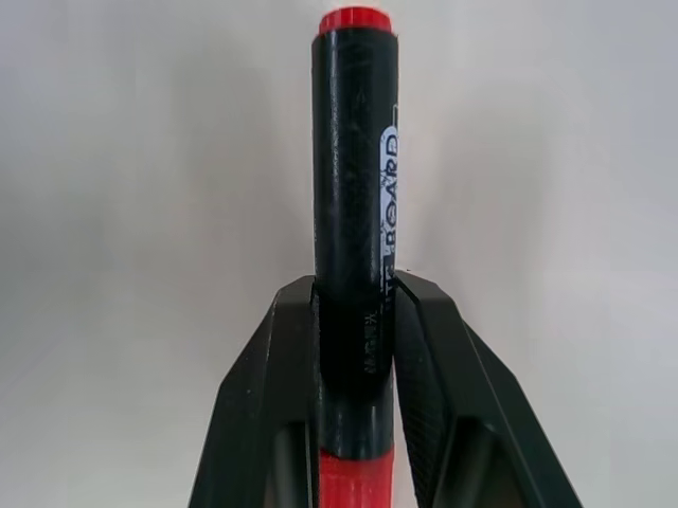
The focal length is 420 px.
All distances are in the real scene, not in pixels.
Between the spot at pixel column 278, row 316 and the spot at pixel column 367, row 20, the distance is 5.5 centimeters.
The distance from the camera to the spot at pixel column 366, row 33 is 7.4 centimeters.
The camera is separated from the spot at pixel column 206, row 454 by 5.6 centimeters.
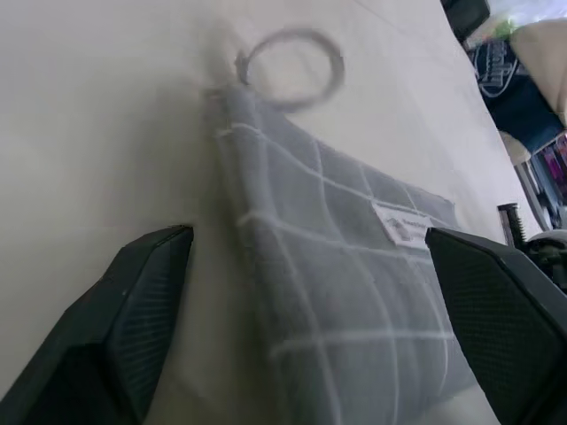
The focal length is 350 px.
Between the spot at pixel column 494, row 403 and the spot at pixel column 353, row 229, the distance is 7.3 centimeters.
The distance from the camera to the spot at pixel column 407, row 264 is 14.6 centimeters.
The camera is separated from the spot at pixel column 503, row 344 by 6.9 centimeters.
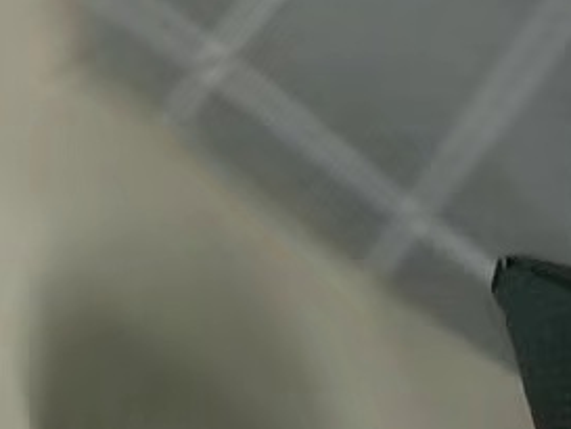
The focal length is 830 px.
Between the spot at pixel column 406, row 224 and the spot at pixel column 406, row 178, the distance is 0.7 centimeters.
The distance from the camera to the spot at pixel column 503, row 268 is 10.7 centimeters.
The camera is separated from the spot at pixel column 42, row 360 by 12.3 centimeters.
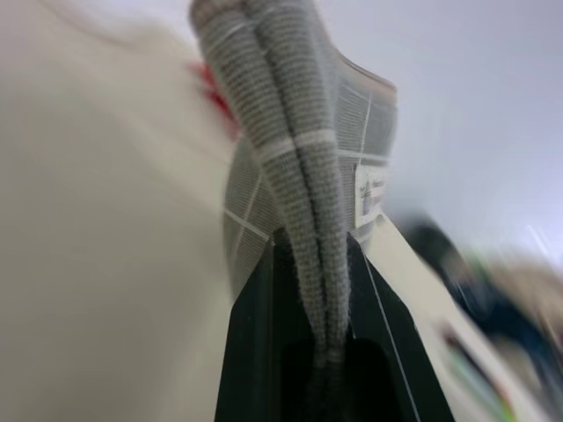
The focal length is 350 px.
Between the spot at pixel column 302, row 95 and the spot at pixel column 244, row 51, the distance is 1.3 centimeters.
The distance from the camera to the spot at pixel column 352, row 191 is 12.6 centimeters.
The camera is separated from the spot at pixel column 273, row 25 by 6.1 centimeters.
